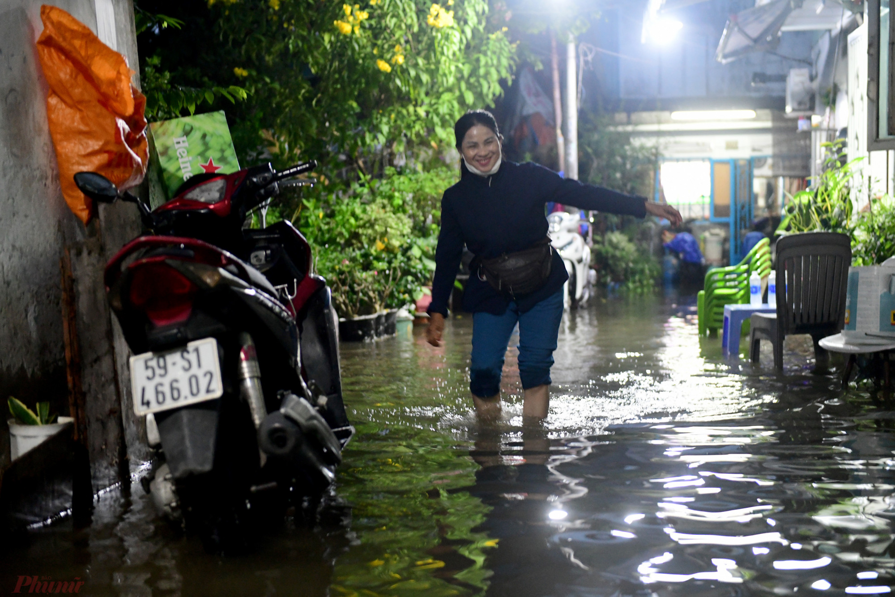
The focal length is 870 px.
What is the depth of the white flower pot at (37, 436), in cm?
350.6
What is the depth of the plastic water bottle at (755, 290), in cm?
868.0
